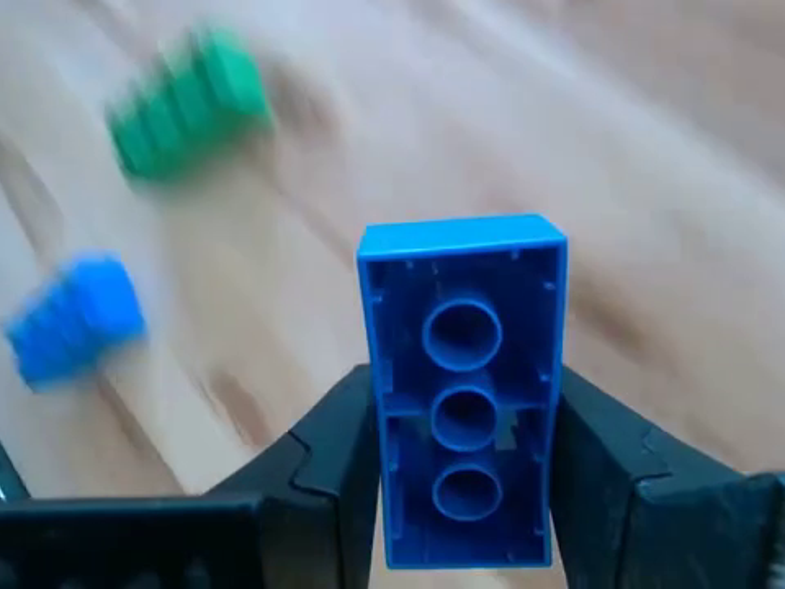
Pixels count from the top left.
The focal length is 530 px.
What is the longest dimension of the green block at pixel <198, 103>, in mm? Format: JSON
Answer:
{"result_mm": 66}
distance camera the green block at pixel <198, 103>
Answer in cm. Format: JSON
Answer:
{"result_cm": 19.4}
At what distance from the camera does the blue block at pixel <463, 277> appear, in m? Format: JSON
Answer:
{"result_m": 0.082}
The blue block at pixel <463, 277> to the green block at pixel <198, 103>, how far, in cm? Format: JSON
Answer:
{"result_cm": 15.5}
